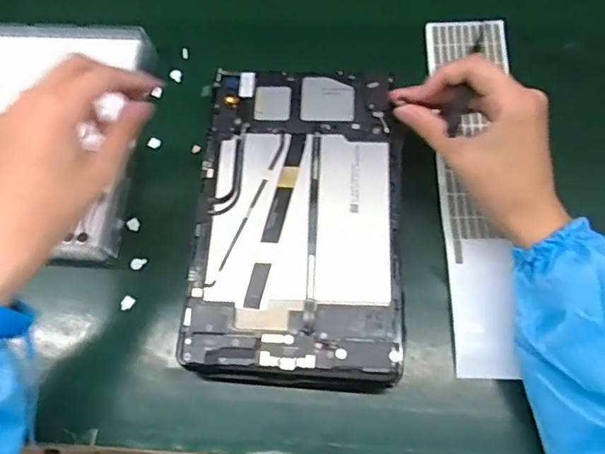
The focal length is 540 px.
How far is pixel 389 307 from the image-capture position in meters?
0.369

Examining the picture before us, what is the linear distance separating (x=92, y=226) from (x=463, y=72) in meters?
0.298

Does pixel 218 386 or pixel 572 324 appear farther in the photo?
pixel 218 386

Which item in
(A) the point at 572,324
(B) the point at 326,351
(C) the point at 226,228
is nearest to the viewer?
(A) the point at 572,324

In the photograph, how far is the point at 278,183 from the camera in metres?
0.412

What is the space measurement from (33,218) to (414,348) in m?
0.273

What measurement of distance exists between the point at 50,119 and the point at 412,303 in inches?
10.97

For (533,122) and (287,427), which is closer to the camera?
(533,122)

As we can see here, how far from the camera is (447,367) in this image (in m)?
0.394

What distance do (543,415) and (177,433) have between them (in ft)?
0.833

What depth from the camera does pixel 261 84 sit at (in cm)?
44.5

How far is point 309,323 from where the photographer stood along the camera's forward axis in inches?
14.52

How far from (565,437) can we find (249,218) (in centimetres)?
25.8

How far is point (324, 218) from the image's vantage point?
399 mm

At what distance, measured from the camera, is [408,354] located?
15.84 inches

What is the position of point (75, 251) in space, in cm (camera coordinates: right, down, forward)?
(-17.6, 1.9, 41.9)

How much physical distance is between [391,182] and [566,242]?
4.97 inches

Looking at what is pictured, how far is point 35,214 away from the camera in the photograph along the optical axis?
1.028 feet

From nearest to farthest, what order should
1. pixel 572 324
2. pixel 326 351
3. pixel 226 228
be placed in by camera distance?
pixel 572 324 < pixel 326 351 < pixel 226 228

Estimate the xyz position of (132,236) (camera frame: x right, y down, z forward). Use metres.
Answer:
(-0.142, 0.008, 0.450)

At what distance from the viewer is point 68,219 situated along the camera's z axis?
32.8cm

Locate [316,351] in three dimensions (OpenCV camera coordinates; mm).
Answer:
(9, 84, 364)
